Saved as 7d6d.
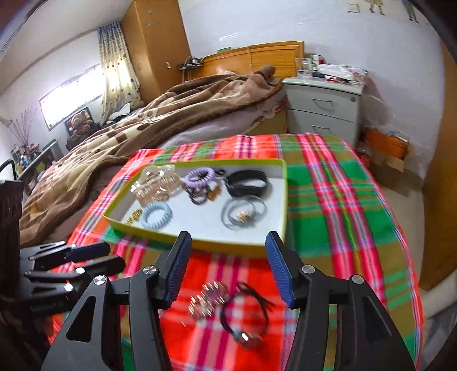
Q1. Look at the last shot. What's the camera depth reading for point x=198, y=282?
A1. 6.8 inches

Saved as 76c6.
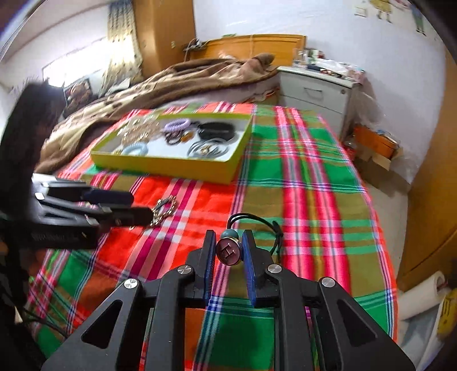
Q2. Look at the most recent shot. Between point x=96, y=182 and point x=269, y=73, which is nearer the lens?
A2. Point x=96, y=182

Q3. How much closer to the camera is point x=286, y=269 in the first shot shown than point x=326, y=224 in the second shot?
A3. 3.2 inches

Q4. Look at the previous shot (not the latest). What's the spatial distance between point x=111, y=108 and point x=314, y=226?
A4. 107.4 inches

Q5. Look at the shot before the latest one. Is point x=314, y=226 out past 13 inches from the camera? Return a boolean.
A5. False

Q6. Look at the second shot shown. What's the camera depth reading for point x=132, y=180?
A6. 8.8 inches

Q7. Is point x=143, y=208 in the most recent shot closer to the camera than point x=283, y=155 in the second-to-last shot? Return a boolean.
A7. True

